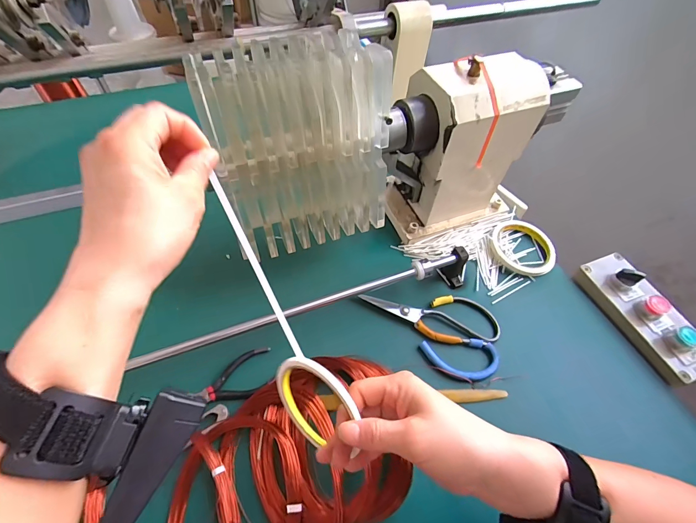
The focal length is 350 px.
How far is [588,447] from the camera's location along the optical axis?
16.41 inches

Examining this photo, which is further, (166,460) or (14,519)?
(166,460)

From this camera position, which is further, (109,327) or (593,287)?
(593,287)

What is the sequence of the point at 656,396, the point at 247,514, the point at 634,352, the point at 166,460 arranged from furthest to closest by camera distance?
the point at 634,352
the point at 656,396
the point at 247,514
the point at 166,460

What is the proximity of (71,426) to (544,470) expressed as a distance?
271 millimetres

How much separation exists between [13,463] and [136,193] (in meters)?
0.130

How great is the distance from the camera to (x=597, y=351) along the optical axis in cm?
44.0

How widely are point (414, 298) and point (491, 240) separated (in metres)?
0.155

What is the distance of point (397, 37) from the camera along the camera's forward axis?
1.536ft

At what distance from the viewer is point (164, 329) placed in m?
0.357

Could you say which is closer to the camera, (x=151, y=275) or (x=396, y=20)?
(x=151, y=275)

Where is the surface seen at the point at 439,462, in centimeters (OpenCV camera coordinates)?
(5.9, 13.0, 22.3)

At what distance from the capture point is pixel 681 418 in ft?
1.284

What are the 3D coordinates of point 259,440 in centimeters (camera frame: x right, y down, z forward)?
(-9.1, 18.2, 35.4)

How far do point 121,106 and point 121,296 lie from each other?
0.730 m

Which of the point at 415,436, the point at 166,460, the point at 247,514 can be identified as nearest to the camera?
the point at 166,460

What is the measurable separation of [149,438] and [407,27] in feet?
1.725

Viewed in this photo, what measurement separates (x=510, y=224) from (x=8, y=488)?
1.873 feet

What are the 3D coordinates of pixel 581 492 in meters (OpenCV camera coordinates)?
(0.154, 0.152, 0.229)

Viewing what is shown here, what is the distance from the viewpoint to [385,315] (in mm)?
440

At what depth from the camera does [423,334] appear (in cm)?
42.8

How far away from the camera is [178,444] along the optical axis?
0.660 feet

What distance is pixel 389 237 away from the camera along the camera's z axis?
51.1 centimetres
